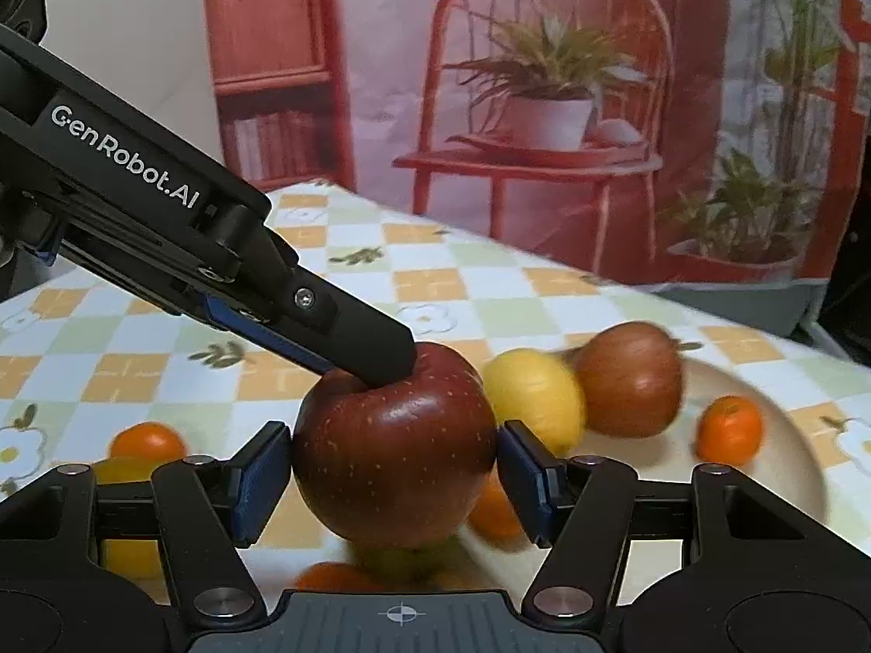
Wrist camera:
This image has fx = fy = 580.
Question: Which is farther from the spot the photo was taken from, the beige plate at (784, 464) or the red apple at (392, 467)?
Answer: the beige plate

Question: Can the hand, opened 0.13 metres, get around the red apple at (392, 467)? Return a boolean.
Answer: true

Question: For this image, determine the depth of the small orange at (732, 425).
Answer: 25.2 centimetres

